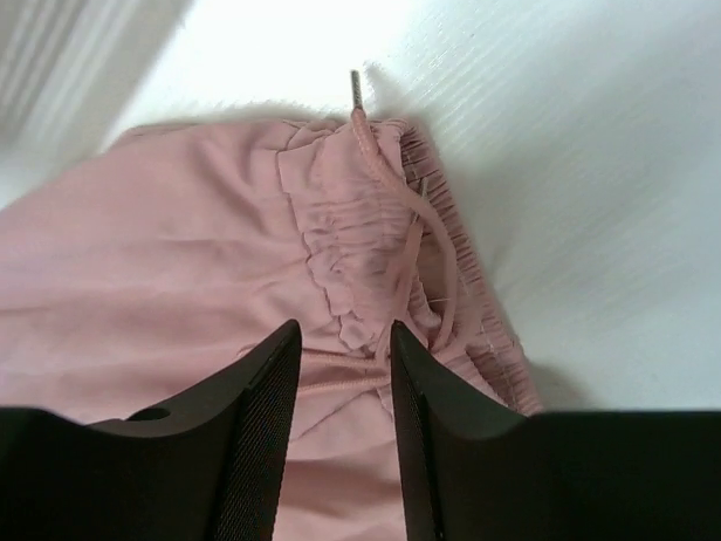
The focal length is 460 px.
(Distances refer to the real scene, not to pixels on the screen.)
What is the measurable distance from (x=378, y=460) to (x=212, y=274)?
0.404ft

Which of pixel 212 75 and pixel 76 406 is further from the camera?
pixel 76 406

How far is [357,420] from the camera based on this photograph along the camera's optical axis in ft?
0.73

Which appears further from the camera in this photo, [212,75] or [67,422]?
[212,75]

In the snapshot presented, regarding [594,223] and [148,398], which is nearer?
[594,223]

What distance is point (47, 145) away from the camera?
0.723 feet

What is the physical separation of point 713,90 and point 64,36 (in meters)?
0.25

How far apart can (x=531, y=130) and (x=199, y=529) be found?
16.8 cm

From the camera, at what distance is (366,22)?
168mm

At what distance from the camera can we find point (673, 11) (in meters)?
0.15

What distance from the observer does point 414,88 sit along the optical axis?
176mm

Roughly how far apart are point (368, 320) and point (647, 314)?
0.410 ft

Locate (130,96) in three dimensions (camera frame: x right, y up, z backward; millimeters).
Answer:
(-100, 76, -200)

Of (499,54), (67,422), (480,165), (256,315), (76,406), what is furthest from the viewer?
(76,406)

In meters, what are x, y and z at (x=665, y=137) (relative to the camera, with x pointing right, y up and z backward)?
(0.112, 0.049, -0.167)

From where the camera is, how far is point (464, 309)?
200mm

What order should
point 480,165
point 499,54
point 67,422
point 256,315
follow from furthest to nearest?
1. point 256,315
2. point 480,165
3. point 499,54
4. point 67,422

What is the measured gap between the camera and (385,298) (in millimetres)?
194

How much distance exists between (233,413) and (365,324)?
0.13 metres

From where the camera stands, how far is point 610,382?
224 mm

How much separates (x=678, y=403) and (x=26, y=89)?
0.34 meters

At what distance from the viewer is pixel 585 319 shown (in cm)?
20.9

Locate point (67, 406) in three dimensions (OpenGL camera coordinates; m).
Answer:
(-0.154, -0.072, -0.237)
